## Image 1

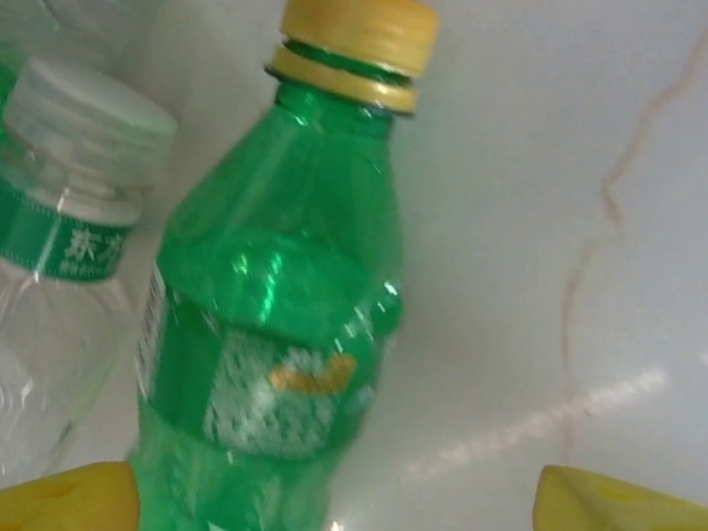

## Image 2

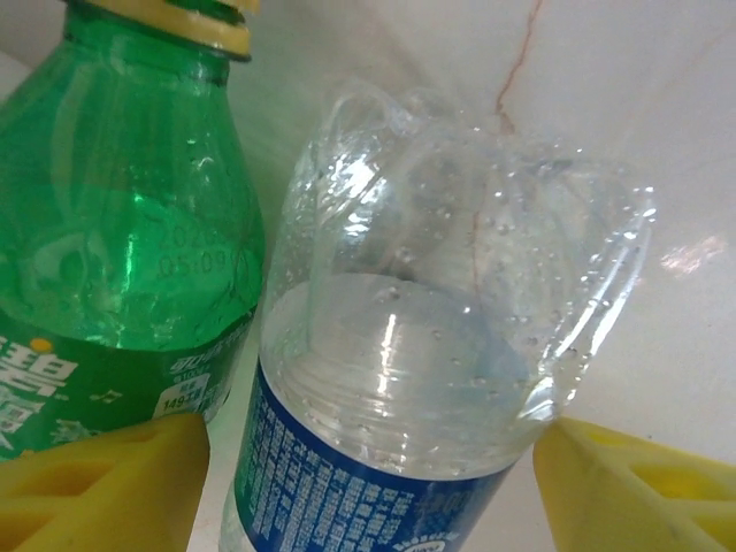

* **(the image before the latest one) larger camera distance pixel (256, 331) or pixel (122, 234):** Pixel (122, 234).
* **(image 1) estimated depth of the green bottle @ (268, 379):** 11.1 cm.
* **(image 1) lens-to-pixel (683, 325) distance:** 14.2 cm.
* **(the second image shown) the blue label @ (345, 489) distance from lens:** 6.8 cm.
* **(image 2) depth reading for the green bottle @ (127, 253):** 7.1 cm.
